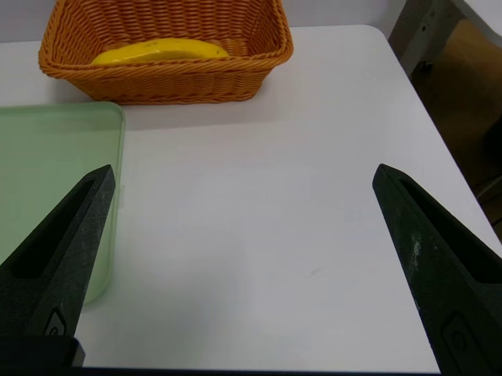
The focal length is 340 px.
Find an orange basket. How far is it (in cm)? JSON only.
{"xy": [95, 26], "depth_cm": 49.9}
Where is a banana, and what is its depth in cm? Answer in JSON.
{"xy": [167, 48], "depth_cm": 44.9}
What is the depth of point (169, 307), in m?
0.320
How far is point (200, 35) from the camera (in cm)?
52.3
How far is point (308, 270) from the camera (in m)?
0.338
